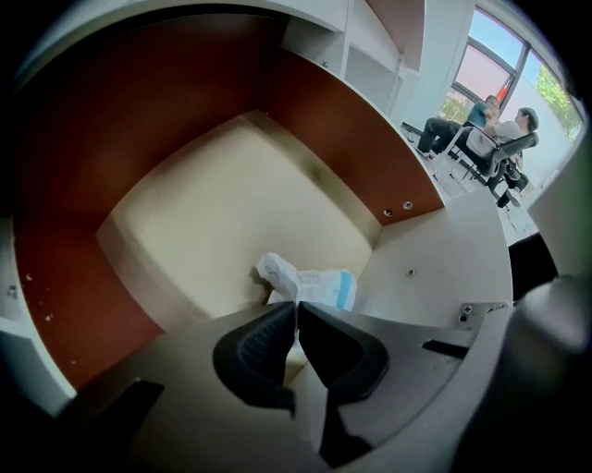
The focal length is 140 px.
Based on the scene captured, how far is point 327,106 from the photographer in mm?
129

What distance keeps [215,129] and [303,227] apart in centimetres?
18.6

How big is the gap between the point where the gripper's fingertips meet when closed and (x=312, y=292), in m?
0.025

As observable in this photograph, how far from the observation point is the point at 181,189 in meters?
0.131

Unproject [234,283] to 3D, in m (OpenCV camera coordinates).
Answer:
(-0.063, 0.050, 0.135)

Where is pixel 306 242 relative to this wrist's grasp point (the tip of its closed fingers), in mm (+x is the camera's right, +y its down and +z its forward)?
(6, -44, 60)

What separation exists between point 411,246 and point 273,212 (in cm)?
17.6

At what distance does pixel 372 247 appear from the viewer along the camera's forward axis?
0.667ft

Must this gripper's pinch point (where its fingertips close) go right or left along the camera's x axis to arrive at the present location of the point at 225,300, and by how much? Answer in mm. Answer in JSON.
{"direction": "left", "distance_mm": 80}

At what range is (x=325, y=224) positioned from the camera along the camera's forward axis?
0.183 meters

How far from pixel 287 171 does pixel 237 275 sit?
0.473 feet

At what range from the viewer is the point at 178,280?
115 millimetres

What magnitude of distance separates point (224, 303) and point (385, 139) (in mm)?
249

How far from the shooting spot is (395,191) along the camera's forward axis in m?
0.159

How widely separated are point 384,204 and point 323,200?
0.091 metres

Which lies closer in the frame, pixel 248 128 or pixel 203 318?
pixel 203 318

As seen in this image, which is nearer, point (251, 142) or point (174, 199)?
point (174, 199)

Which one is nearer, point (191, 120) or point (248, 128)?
point (191, 120)

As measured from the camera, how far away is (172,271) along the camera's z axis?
114mm

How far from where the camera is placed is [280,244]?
15.9cm

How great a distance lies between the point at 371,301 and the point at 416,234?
0.103 meters

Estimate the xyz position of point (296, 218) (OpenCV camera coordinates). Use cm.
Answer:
(0.1, -2.0, 17.1)

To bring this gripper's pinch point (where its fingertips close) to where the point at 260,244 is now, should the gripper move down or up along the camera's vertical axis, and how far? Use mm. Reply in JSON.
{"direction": "up", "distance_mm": 43}

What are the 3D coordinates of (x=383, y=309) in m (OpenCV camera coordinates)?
(0.096, 0.082, 0.128)

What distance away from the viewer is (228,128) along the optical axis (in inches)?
6.25
